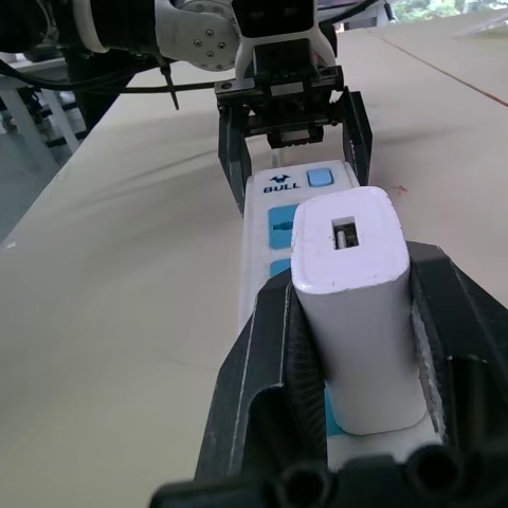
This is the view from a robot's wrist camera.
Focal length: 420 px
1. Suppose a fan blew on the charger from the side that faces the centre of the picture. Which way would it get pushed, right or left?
right
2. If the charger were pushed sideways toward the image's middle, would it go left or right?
left
